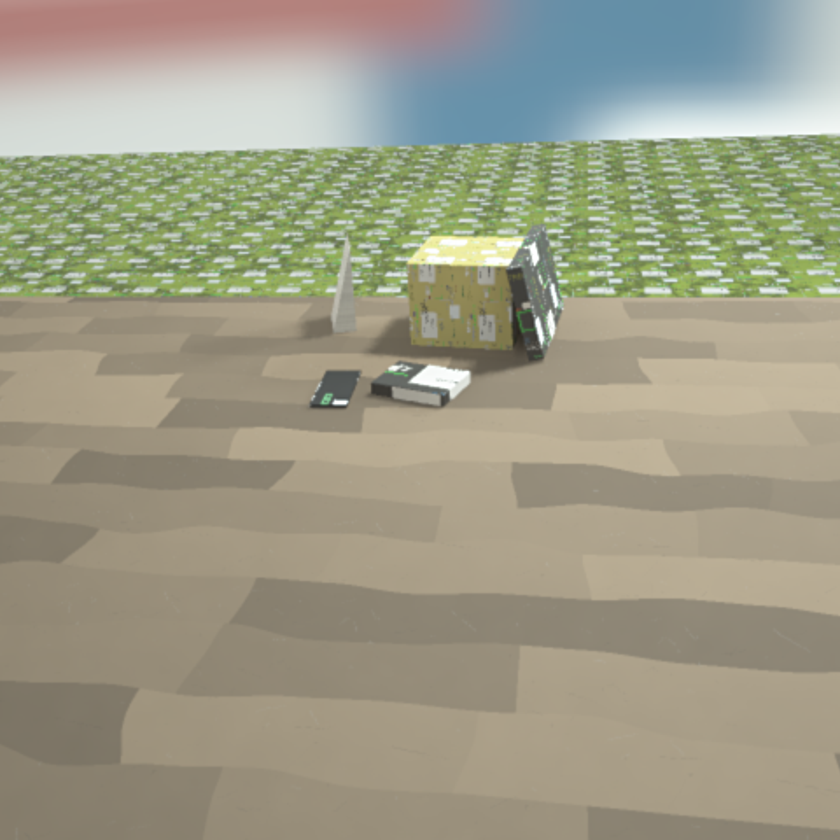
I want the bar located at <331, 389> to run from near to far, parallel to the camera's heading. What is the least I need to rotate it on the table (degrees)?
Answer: 8
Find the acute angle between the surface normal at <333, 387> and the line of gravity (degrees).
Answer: 0
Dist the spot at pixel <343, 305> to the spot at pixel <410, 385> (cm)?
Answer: 17
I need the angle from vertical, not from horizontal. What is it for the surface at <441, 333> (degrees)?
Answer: 0
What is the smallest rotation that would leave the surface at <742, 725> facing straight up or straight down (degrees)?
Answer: 0
